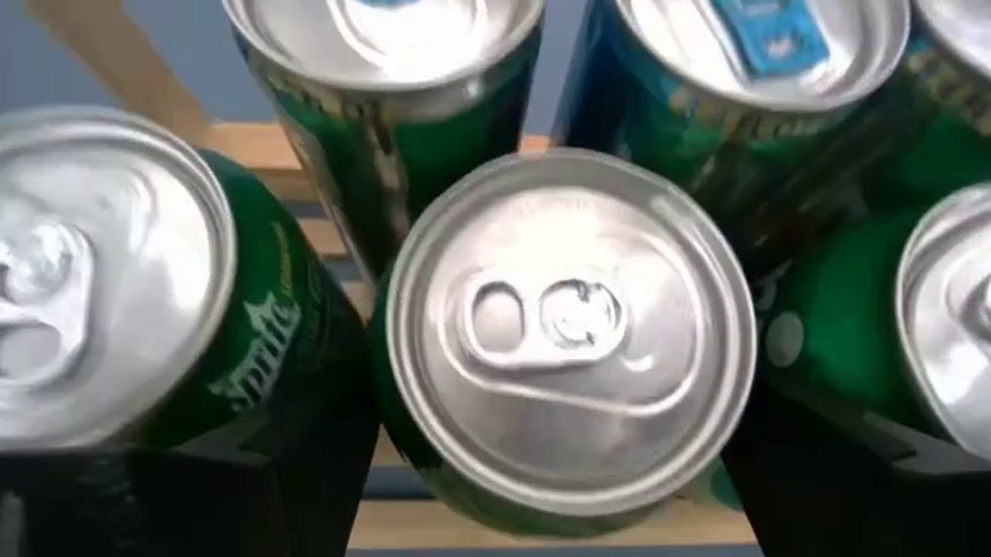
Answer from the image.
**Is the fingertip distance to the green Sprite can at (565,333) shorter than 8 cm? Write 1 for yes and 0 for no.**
1

